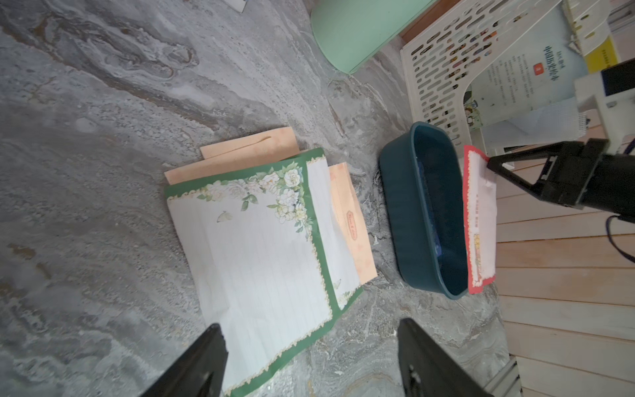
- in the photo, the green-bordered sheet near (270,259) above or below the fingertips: above
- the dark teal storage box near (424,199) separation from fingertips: 25.2 cm
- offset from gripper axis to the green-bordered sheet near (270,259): left 3.8 cm / down 4.5 cm
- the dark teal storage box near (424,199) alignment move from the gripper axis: right 14.8 cm / down 4.0 cm
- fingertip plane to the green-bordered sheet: 9.5 cm
